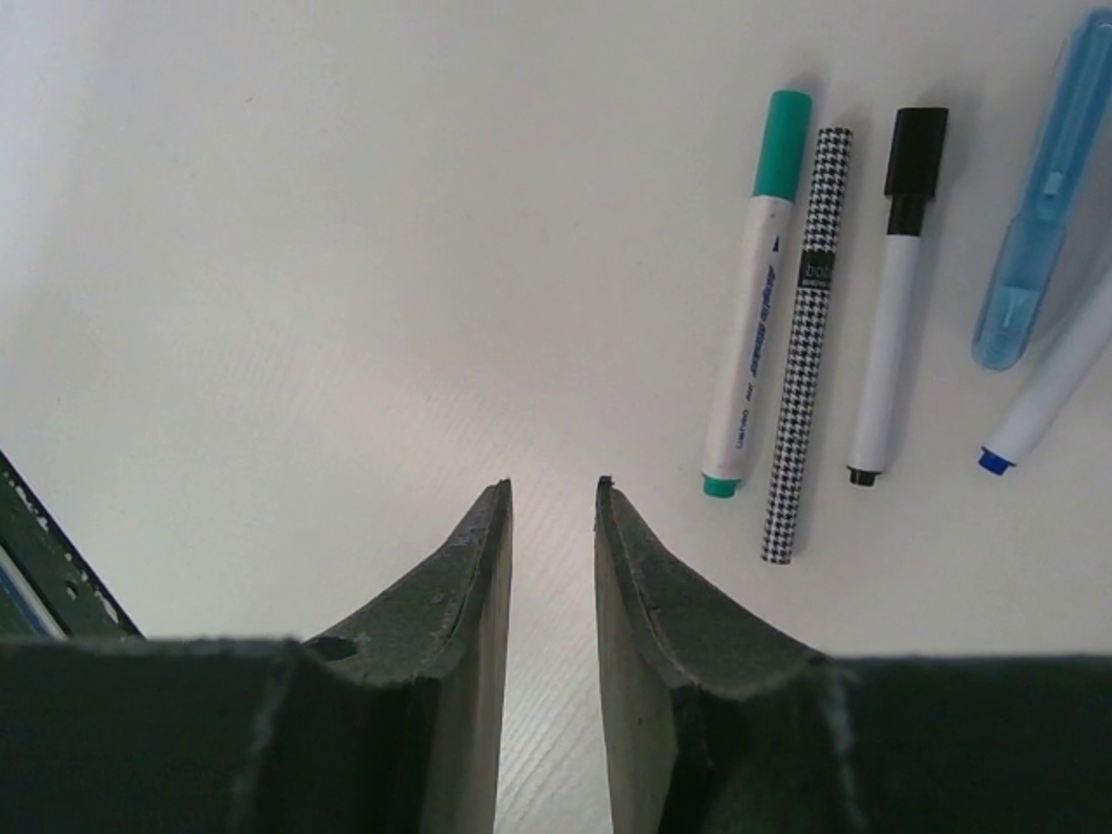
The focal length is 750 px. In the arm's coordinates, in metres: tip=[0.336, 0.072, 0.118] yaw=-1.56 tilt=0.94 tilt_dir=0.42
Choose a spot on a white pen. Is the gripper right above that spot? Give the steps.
White pen: at (916, 152)
Where the gripper would land: (704, 454)
Error right in the image ≈ 0.059 m
Error up in the image ≈ 0.085 m
Image right, in the arm's axes = (cos(yaw), sin(yaw)) = (cos(-1.56), sin(-1.56)) = (0.011, -1.000)
Image up, in the arm's axes = (-sin(yaw), cos(yaw)) = (1.000, 0.011)
Move = error right · image right + error up · image up = 0.059 · (0.011, -1.000) + 0.085 · (1.000, 0.011) = (0.086, -0.058) m
Target = tip + move = (0.336, 0.072) + (0.086, -0.058) = (0.422, 0.014) m
Length of the move = √(0.086² + (-0.058)²) = 0.104 m
Lined up (within 0.02 m)? 0.104 ≥ 0.02, so no
